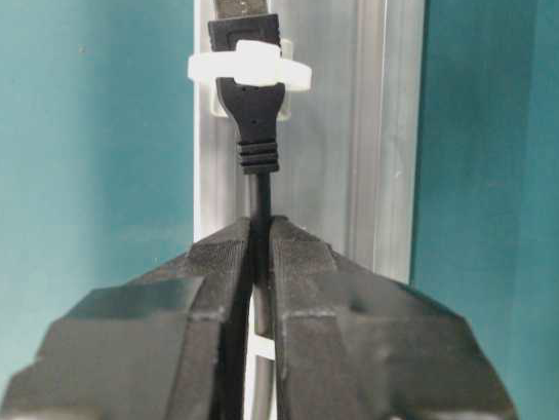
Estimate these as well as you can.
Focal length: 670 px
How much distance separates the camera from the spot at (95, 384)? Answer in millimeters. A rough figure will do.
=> around 77 mm
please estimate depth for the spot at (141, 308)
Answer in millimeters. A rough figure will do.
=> around 92 mm
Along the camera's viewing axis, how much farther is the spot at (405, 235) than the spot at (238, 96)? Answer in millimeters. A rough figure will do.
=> around 51 mm
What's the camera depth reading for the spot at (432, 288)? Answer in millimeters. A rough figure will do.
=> around 216 mm
